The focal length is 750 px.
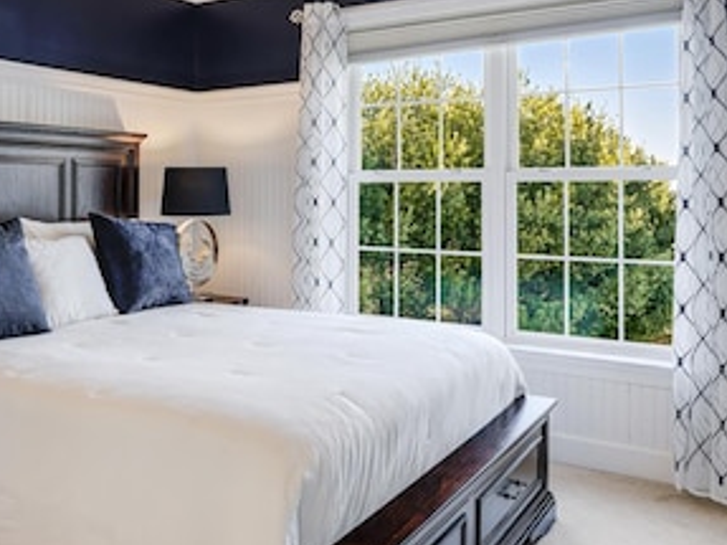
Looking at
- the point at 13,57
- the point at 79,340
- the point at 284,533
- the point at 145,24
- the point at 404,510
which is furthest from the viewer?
the point at 145,24

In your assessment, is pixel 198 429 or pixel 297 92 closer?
pixel 198 429

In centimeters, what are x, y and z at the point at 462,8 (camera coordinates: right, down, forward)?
(50, -137, 388)

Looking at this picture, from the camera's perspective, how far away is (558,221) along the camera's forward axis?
12.9ft

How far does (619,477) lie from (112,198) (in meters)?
2.95

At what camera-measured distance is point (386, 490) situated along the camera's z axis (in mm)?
2109

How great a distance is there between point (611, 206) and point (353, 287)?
4.82 ft

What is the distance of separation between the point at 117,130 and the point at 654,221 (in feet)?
9.56

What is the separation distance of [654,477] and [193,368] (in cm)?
240

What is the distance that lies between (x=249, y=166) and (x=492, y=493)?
273 cm

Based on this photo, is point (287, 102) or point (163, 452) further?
point (287, 102)

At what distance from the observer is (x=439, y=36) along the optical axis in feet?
13.0

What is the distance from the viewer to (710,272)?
3.37 meters

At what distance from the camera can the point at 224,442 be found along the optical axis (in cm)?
177

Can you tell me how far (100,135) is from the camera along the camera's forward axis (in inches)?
157

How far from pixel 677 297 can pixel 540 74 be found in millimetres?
1282

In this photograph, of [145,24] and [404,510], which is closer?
[404,510]

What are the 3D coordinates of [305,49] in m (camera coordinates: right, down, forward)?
(-0.34, -1.28, 4.20)

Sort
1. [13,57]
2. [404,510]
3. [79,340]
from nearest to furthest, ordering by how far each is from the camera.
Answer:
[404,510]
[79,340]
[13,57]

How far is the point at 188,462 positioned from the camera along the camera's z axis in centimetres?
177

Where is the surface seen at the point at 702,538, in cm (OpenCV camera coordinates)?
(127, 100, 313)

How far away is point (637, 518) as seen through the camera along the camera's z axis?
10.8 feet

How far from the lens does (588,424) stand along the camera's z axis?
3.84 m
